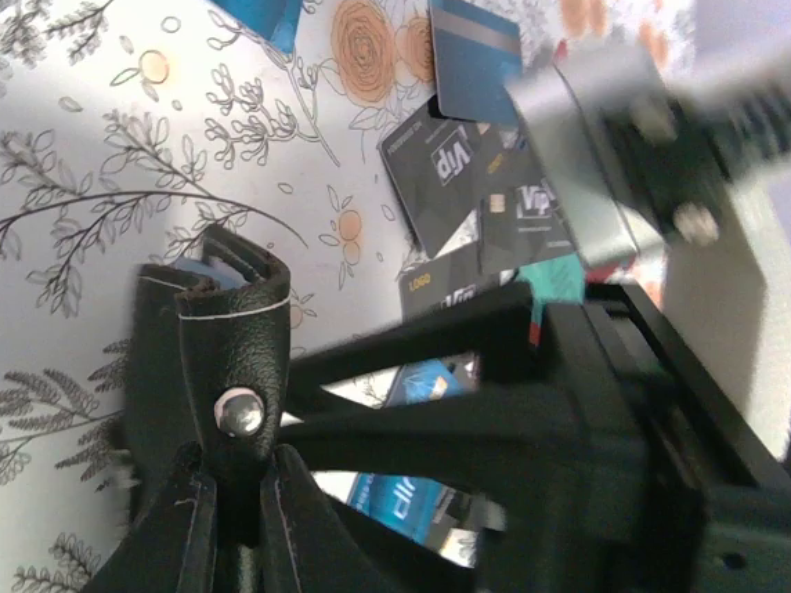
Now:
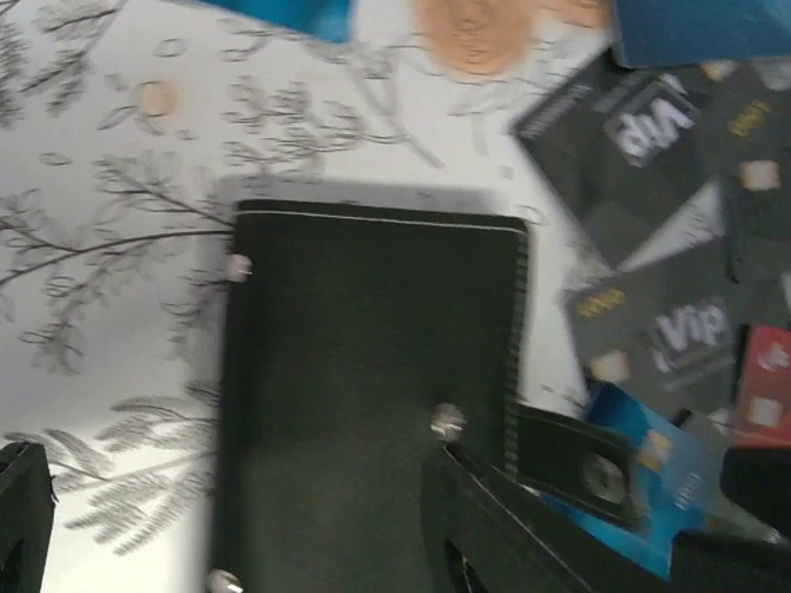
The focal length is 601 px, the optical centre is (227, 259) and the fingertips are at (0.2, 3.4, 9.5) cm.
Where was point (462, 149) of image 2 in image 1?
[353, 155]
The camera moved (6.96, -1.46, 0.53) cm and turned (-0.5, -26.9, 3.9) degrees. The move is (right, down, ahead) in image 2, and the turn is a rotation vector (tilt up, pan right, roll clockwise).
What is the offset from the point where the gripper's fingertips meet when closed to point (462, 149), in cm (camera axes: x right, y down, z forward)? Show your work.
Same point in image 1: (353, 155)
Lens distortion: small
With the camera's turn undone = (353, 155) rotated by (0.5, 26.9, -3.9) degrees = (699, 101)
Parallax in x = 699 - 462 = 237 px
Pixels from centre = 699 - 227 = 472 px
Depth = (focal length * move right - pixels from centre * move ahead) / parallax = (601 * 6.96 - 472 * 0.53) / 237 = (4182.96 - 250.16) / 237 = 3932.8 / 237 = 16.6 cm
Right of the camera = (x - centre x) * depth / focal length = (462 - 227) * 16.6 / 601 = 6.5 cm
Down from the camera = (y - centre y) * depth / focal length = (149 - 259) * 16.6 / 601 = -3.0 cm
Offset = (right, down, depth) - fingertips = (6.5, -3.0, 16.6) - (0.2, 3.4, 9.5) = (6.3, -6.4, 7.1) cm
If I closed now, would that point be between the fingertips? no
